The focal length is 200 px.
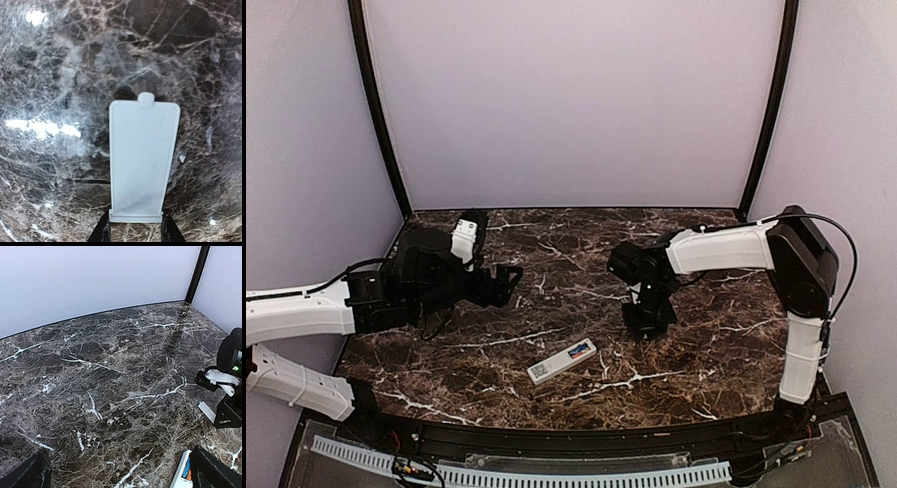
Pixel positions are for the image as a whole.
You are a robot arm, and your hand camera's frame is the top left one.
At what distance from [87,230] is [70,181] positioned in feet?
0.132

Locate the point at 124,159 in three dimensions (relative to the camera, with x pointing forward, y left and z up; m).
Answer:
(0.075, -0.001, -0.015)

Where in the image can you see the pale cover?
(141, 157)

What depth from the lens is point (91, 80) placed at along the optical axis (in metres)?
0.064

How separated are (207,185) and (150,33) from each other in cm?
6.8

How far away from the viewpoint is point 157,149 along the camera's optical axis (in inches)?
2.83

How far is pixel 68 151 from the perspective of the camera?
0.254ft

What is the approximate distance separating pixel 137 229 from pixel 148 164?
4.9 cm

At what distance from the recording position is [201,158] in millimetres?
74

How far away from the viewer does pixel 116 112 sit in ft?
0.222

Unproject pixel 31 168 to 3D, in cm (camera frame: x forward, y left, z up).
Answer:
(8.4, 4.2, -2.2)

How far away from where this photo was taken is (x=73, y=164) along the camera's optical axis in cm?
8.0

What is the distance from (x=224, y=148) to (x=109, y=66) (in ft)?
0.179

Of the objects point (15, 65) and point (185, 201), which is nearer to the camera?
point (15, 65)

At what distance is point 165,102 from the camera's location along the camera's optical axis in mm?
65

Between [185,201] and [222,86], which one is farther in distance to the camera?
[185,201]

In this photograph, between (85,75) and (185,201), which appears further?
(185,201)

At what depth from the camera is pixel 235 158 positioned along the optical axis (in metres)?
0.073
